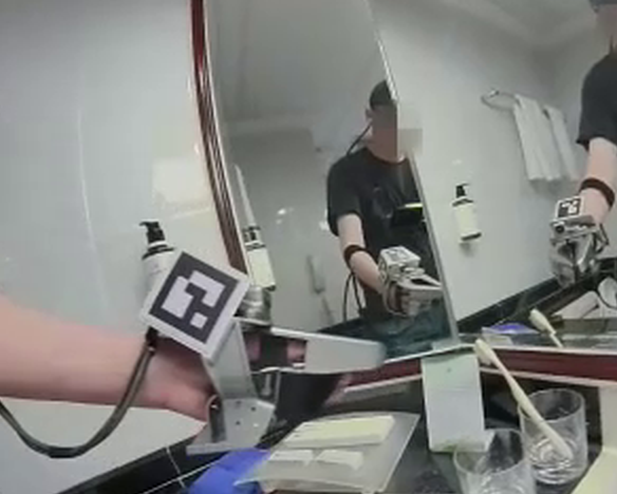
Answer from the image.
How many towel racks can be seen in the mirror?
One
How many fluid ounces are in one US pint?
16 fluid ounces
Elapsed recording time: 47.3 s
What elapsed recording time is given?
47.3 s
How far does the spot at (x=322, y=269) lie from the point of view of this shot? Round it.
roughly 1.9 m
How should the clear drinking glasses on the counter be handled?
Grip them gently and keep them upright, since glass can slip or break.
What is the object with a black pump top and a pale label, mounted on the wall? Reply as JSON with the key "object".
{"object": "pump bottle"}
The toothbrush at pixel (x=535, y=416) or the spot at (x=146, y=188), which one's closer?
the toothbrush at pixel (x=535, y=416)
